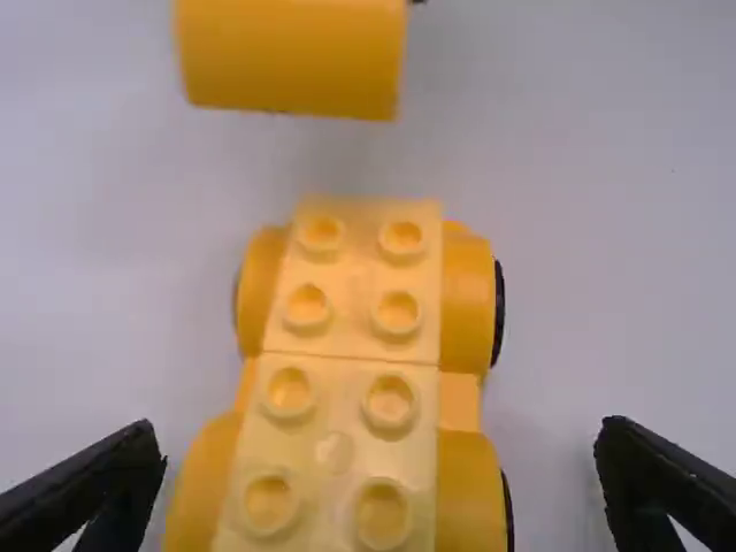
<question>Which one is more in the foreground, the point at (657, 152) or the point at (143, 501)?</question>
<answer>point at (143, 501)</answer>
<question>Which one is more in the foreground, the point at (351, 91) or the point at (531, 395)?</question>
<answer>point at (351, 91)</answer>
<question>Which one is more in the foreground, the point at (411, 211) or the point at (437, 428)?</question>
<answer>point at (437, 428)</answer>
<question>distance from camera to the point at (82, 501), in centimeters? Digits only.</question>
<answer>7.0</answer>
